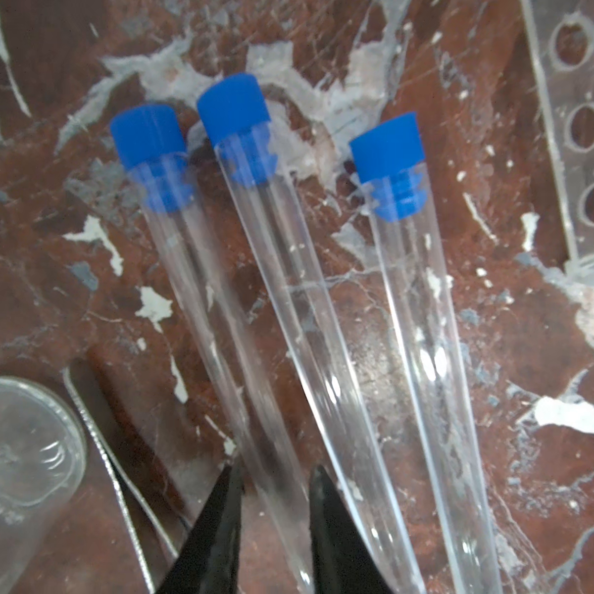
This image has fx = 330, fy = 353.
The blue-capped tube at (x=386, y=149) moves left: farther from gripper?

no

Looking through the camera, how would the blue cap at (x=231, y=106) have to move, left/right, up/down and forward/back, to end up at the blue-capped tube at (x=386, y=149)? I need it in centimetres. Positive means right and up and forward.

[3.6, -0.9, 0.0]

